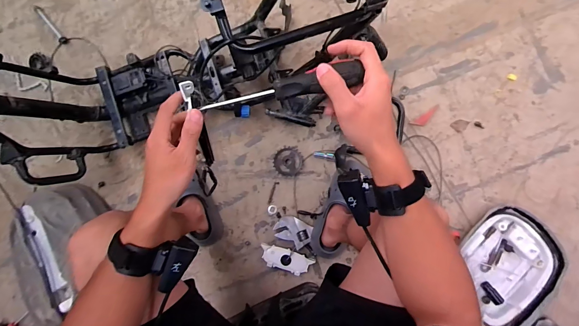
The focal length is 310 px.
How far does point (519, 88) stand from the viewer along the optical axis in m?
0.916

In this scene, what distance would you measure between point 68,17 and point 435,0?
1.090 meters

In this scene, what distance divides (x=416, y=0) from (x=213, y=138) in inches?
29.63

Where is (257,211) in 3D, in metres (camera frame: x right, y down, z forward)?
(-0.090, 0.136, 0.860)

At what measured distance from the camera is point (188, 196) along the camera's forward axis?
0.772 meters

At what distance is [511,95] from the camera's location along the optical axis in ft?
3.007

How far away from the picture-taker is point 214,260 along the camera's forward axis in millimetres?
841

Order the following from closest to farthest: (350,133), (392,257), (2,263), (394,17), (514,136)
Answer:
1. (350,133)
2. (392,257)
3. (2,263)
4. (514,136)
5. (394,17)

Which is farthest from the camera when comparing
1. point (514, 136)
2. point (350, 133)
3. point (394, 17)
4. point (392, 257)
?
point (394, 17)

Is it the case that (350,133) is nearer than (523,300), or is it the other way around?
(350,133)

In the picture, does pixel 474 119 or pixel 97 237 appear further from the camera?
pixel 474 119

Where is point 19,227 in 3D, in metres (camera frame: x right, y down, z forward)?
(-0.661, 0.157, 0.757)

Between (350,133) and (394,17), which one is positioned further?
(394,17)

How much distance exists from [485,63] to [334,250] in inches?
28.69

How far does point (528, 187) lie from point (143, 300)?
1.008m

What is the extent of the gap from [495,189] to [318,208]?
1.656 feet

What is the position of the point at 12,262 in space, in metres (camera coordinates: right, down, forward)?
(-0.705, 0.253, 0.785)

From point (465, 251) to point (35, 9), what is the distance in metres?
1.375

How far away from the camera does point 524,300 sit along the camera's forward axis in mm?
820

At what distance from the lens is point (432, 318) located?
34.8cm

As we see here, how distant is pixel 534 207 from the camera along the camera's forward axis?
873 millimetres

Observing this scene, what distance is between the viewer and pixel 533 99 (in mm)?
921

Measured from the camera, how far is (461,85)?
3.038ft
